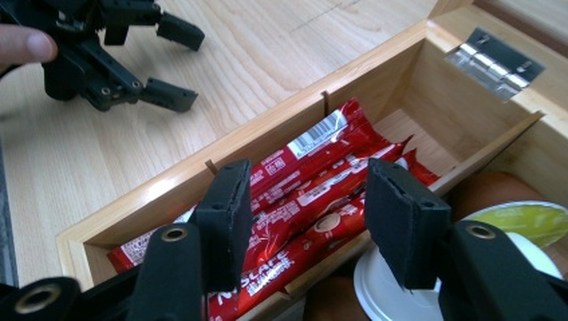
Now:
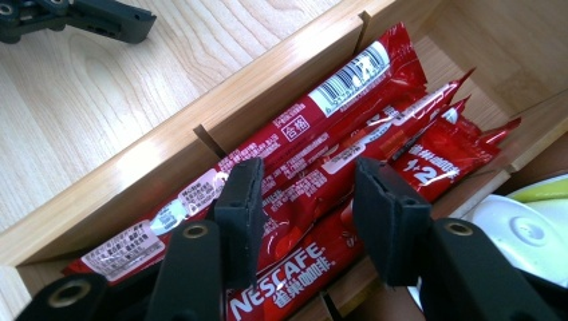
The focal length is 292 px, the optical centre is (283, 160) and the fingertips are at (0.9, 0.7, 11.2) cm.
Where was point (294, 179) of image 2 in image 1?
[275, 205]
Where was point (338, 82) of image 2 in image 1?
[308, 136]
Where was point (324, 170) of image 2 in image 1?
[298, 202]
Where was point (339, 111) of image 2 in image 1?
[307, 155]
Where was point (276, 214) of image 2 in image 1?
[260, 232]
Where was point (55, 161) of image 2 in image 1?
[114, 194]
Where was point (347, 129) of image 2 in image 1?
[316, 170]
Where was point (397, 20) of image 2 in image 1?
[353, 96]
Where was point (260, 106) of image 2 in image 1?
[253, 151]
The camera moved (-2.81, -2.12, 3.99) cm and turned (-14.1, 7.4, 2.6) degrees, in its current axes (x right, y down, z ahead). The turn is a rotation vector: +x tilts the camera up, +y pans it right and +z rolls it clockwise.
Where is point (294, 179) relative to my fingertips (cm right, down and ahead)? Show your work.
Same point in image 1: (275, 205)
Lens distortion: small
With the camera's turn undone = (275, 205) rotated by (14.1, -7.4, -2.6) degrees = (237, 134)
Shift in x = 237 − 294 = -57 px
Pixels from centre = 237 − 283 = -46 px
Depth = (focal length × move right − pixels from centre × move ahead) ÷ shift = (292 × (-2.81) − (-46) × 3.99) ÷ (-57) = (-820.52 − (-183.54)) ÷ (-57) = -636.98 ÷ (-57) = 11.2 cm
Right of the camera = (x − centre x) × depth ÷ focal length = (294 − 283) × 11.2 ÷ 292 = 0.4 cm
Down from the camera = (y − centre y) × depth ÷ focal length = (179 − 160) × 11.2 ÷ 292 = 0.7 cm
From the fingertips = (right, down, depth) − fingertips = (0.4, 0.7, 11.2) − (0.9, 0.7, 11.2) = (-0.5, 0.0, 0.0) cm
Would closing now pinch that exact spot? yes
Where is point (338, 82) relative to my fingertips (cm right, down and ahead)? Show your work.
Same point in image 1: (308, 136)
Lens distortion: small
With the camera's turn undone = (308, 136) rotated by (14.1, -7.4, -2.6) degrees = (267, 60)
Shift in x = 267 − 338 = -71 px
Pixels from centre = 267 − 283 = -16 px
Depth = (focal length × move right − pixels from centre × move ahead) ÷ shift = (292 × (-2.81) − (-16) × 3.99) ÷ (-71) = (-820.52 − (-63.84)) ÷ (-71) = -756.68 ÷ (-71) = 10.7 cm
Right of the camera = (x − centre x) × depth ÷ focal length = (338 − 283) × 10.7 ÷ 292 = 2.0 cm
Down from the camera = (y − centre y) × depth ÷ focal length = (82 − 160) × 10.7 ÷ 292 = -2.9 cm
From the fingertips = (right, down, depth) − fingertips = (2.0, -2.9, 10.7) − (0.9, 0.7, 11.2) = (1.1, -3.6, -0.5) cm
Would closing now pinch that exact spot? no
